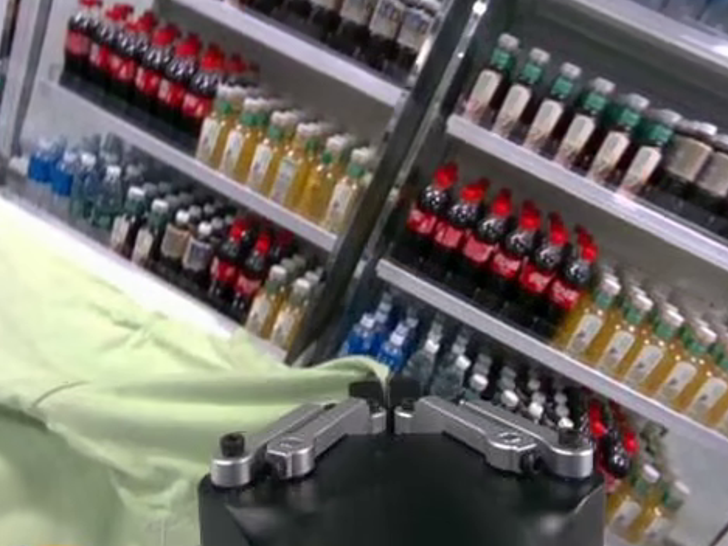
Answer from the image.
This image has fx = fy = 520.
> Which is further into the scene, the surface at [652, 149] or the surface at [188, 188]?
The surface at [188, 188].
> Which is further into the scene, the surface at [213, 307] or the surface at [554, 238]?
The surface at [213, 307].
> Which is further into the scene, the surface at [79, 104] or the surface at [607, 146]?
The surface at [79, 104].
